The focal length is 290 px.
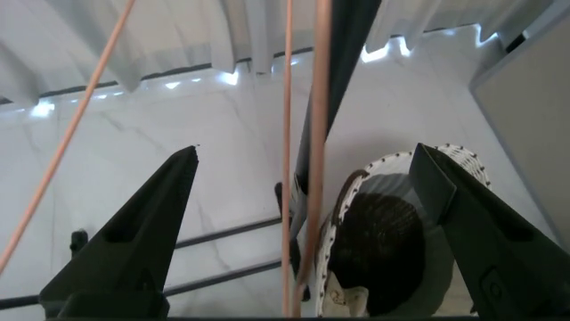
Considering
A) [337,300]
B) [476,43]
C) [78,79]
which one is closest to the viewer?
[337,300]

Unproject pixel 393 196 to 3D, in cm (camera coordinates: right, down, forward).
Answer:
(35.1, 11.3, 91.6)

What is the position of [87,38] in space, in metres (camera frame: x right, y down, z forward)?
(-0.646, -0.404, 0.949)

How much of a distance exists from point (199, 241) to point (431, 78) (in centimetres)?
115.3

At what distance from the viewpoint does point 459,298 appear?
0.60 m

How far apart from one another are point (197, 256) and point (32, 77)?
3.024ft

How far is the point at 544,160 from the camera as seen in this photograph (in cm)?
100.6

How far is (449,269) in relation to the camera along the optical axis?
688mm

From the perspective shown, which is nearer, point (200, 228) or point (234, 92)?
point (200, 228)

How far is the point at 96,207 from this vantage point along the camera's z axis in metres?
1.04

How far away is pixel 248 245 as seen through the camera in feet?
3.30

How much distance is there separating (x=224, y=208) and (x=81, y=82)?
0.77 m

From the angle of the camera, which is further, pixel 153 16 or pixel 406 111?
pixel 406 111

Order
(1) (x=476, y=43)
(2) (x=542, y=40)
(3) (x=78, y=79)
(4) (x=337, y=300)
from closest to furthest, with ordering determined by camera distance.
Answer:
1. (4) (x=337, y=300)
2. (2) (x=542, y=40)
3. (3) (x=78, y=79)
4. (1) (x=476, y=43)

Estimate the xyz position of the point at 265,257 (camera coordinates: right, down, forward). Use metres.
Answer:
(-0.058, 0.330, 0.993)

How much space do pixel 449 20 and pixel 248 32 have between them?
900 millimetres

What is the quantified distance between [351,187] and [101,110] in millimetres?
1080

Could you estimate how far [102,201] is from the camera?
1047mm

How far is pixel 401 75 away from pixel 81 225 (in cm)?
138.0

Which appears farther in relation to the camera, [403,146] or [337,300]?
[403,146]

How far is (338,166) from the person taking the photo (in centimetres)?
110.1

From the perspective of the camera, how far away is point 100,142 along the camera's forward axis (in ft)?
3.68

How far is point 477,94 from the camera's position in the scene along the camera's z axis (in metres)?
1.20
